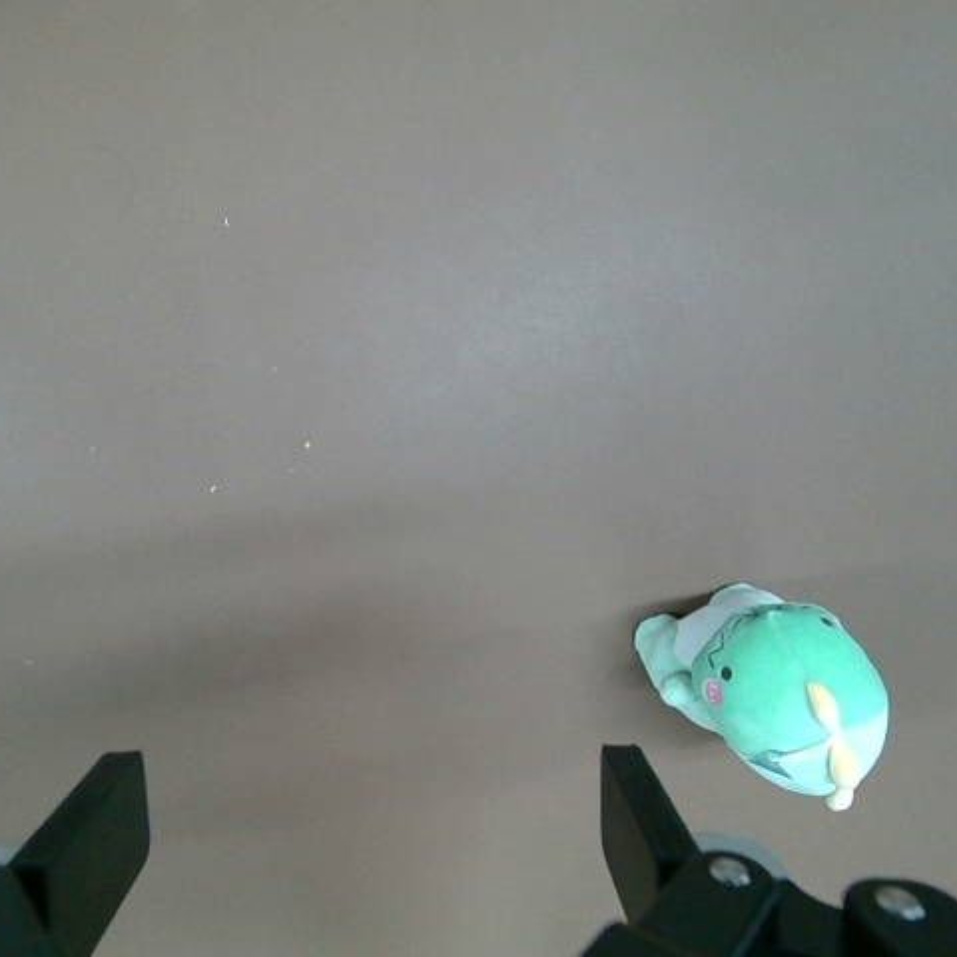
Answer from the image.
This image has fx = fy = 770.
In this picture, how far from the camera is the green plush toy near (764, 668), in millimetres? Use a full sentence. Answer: The z-distance from the camera to the green plush toy near (764, 668) is 439mm.
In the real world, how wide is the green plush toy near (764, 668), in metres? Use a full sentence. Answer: A grasp on the green plush toy near (764, 668) requires a jaw opening of about 0.096m.
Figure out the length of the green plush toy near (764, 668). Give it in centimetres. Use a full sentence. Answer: The length of the green plush toy near (764, 668) is about 14.8cm.
